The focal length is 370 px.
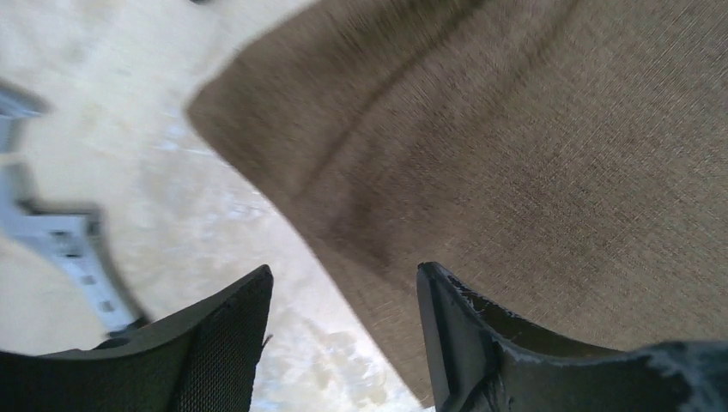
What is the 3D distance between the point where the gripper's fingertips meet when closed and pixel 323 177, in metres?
0.067

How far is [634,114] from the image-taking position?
0.162 meters

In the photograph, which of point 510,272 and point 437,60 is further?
point 510,272

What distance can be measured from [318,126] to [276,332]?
0.440 feet

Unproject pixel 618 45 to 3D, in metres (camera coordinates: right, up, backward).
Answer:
(0.107, 0.071, -0.157)

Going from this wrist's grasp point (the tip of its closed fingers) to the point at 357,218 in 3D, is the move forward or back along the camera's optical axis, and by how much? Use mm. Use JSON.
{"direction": "forward", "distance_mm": 53}

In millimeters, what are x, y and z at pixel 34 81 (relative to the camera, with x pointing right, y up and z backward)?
(-196, 75, -214)

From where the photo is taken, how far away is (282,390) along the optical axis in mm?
249

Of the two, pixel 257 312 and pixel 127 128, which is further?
pixel 127 128

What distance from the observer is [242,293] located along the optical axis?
11.1 centimetres

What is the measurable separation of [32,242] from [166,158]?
110 millimetres

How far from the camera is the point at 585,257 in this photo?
183 millimetres

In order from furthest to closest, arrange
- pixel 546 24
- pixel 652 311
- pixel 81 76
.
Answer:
pixel 81 76, pixel 652 311, pixel 546 24

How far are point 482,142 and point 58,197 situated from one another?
0.262 meters

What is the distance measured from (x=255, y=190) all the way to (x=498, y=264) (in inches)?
5.48

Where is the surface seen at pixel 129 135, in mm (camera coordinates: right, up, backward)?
(-140, 43, -213)

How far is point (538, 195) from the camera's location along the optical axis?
0.589 feet

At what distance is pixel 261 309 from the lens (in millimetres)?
131

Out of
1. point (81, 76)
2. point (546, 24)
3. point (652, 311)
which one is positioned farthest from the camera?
point (81, 76)

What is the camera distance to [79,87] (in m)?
0.210

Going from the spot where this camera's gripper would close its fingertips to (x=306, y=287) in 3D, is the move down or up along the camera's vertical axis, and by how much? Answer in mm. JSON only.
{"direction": "down", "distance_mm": 22}

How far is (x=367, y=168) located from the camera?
19.1 centimetres

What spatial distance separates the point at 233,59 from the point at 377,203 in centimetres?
10.4

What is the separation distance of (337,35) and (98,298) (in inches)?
8.92

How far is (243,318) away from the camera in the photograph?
0.111 m

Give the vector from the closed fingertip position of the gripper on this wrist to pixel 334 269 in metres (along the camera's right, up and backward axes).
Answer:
(-0.013, -0.009, -0.065)

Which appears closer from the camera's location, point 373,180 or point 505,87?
point 505,87
